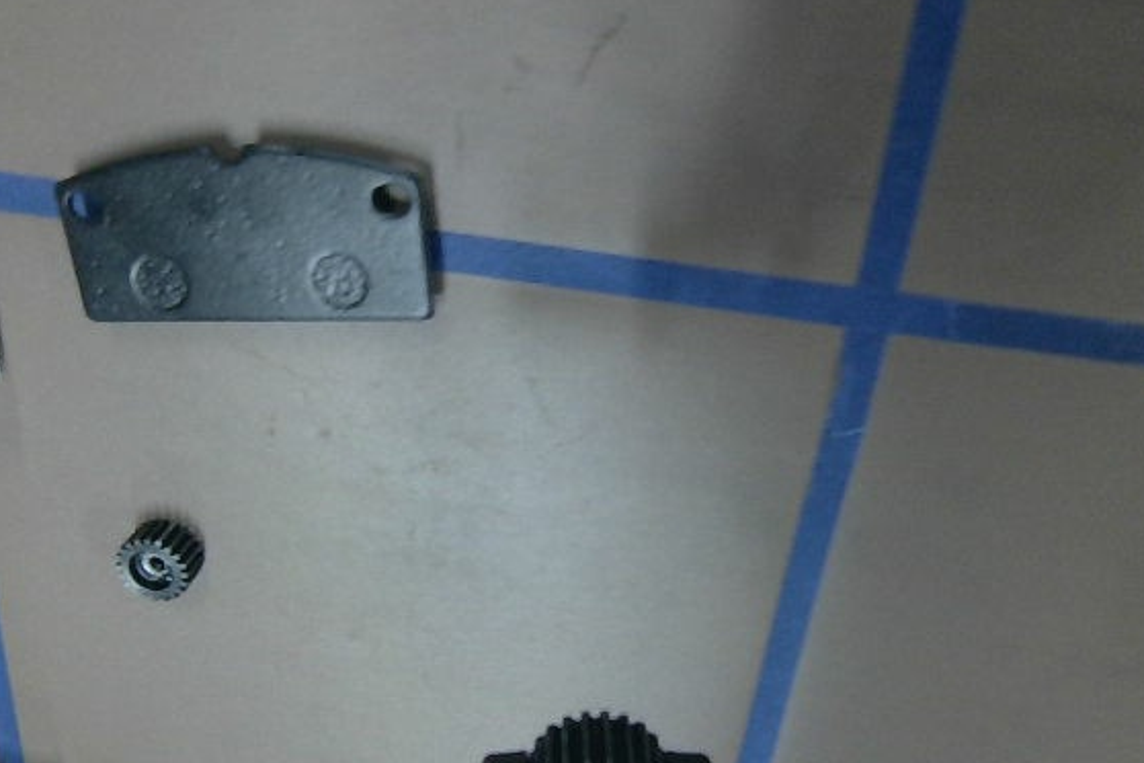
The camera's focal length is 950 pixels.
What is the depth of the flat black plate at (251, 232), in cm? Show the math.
Physical size ≈ 4.1 cm
Opposite edges: (249, 144), (249, 320)
Size in the image = 320 − 144 = 176 px
Depth = focal length × physical size ÷ size in the image = 950 × 4.1 ÷ 176 = 22.1 cm
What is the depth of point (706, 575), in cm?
26.0
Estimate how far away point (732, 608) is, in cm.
26.4
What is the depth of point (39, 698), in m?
0.31
